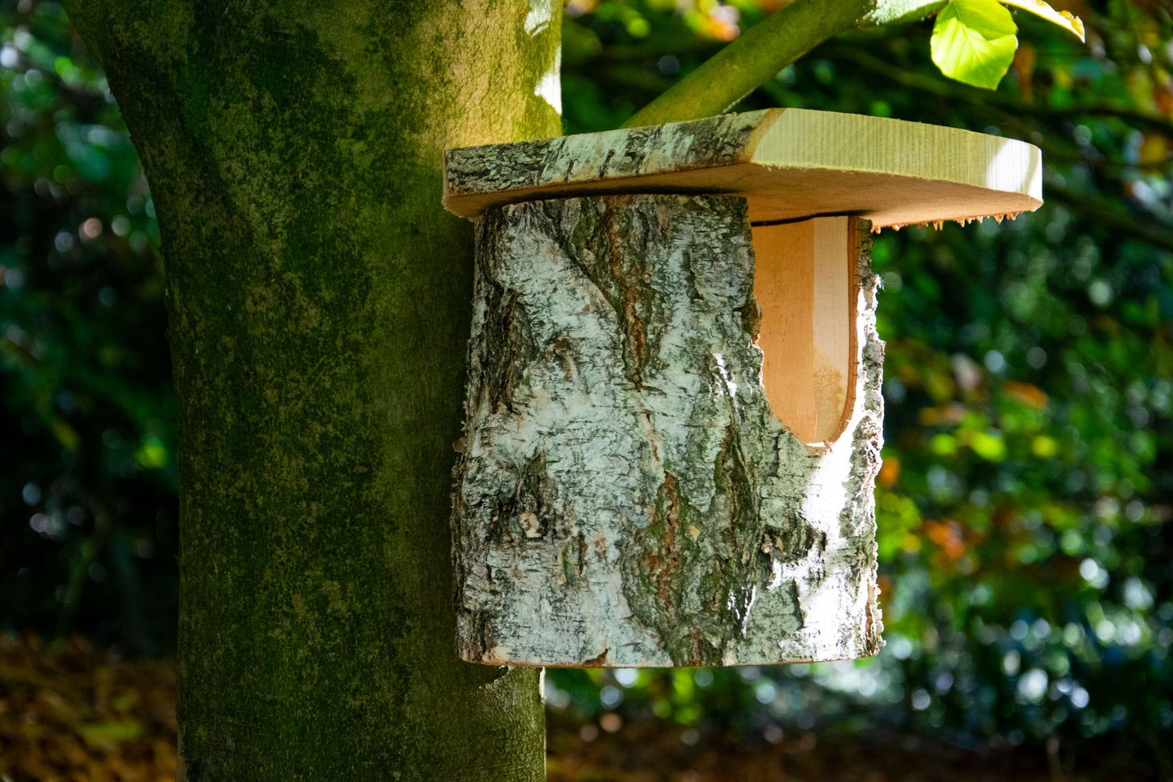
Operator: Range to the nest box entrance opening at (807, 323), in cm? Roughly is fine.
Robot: 65 cm
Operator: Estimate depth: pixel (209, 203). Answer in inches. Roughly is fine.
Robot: 24 in
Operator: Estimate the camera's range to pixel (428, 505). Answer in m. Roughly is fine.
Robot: 0.61 m
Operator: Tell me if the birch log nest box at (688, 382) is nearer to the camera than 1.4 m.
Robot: yes
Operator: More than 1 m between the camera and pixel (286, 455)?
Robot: no
